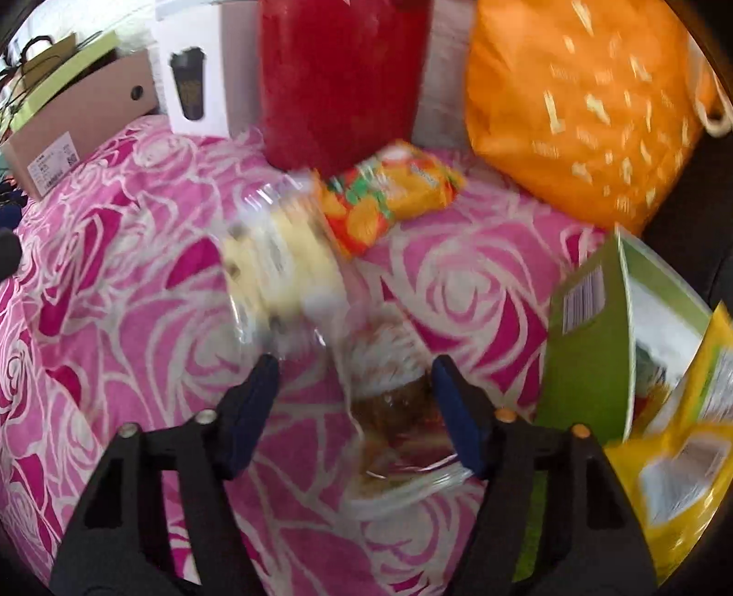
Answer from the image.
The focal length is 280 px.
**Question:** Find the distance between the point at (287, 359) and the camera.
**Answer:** 12.5 centimeters

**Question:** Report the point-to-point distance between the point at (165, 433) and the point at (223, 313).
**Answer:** 7.8 centimeters

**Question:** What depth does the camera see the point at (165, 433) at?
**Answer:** 6.2 centimeters

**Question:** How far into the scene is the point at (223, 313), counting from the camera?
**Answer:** 13.2 centimeters

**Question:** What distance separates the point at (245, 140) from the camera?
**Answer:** 21.8 centimeters

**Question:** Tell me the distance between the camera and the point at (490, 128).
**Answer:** 14.6 centimeters

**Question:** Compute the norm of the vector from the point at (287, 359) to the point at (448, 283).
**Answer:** 9.5 centimeters

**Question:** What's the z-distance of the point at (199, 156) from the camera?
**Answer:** 19.5 centimeters

